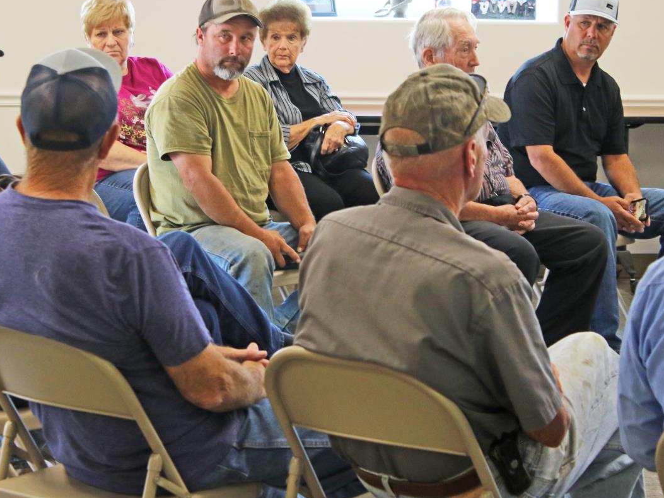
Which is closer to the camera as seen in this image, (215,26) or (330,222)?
(330,222)

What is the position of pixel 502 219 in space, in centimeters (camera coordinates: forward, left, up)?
(373, -61, 11)

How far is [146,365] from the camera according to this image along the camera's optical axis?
1898 millimetres

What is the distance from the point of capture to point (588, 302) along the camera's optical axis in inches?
151

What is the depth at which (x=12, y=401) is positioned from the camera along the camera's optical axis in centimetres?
240

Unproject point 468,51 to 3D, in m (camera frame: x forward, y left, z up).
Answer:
(3.91, -0.51, 0.74)

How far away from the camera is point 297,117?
4346mm

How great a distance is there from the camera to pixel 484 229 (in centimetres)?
361

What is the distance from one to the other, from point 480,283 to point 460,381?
18cm

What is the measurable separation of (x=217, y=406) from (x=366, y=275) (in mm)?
425

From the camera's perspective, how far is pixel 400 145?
72.7 inches

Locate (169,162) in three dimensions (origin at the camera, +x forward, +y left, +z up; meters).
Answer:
(3.57, 0.56, 0.30)

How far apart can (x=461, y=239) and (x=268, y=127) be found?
2.12 metres

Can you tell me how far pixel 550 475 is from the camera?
72.5 inches

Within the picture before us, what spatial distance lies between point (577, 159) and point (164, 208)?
1803mm

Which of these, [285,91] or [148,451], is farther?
[285,91]

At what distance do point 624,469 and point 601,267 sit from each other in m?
1.75

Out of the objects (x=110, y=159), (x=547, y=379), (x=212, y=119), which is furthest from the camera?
(x=110, y=159)

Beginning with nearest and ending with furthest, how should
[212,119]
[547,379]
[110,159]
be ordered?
[547,379], [212,119], [110,159]

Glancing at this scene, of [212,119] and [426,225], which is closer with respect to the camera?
[426,225]

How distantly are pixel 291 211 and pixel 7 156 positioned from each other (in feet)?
8.85

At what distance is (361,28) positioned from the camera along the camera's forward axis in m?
5.83

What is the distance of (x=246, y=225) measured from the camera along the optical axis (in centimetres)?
354
